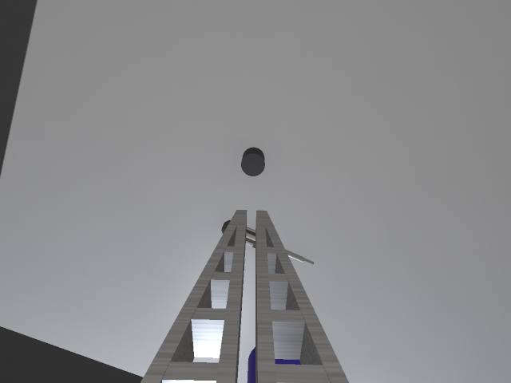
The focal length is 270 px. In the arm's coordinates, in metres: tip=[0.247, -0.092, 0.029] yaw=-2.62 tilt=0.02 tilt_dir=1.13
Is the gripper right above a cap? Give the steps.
Cap: pixel (253, 162)
Going straight down, the gripper lands at: (255, 154)
Error right in the image ~ 0.000 m
Error up in the image ~ -0.007 m
Image right, in the arm's axes = (cos(yaw), sin(yaw)) = (cos(-2.62), sin(-2.62)) = (-0.867, -0.498)
Image up, in the arm's axes = (-sin(yaw), cos(yaw)) = (0.498, -0.867)
Move = error right * image right + error up * image up = 0.000 * (-0.867, -0.498) + (-0.007) * (0.498, -0.867) = (-0.003, 0.006) m
Goal = tip + move = (0.247, -0.092) + (-0.003, 0.006) = (0.244, -0.086) m
Length of the move = sqrt((-0.003)**2 + 0.006**2) = 0.007 m
Lined up (within 0.02 m)? 0.007 < 0.02, so yes
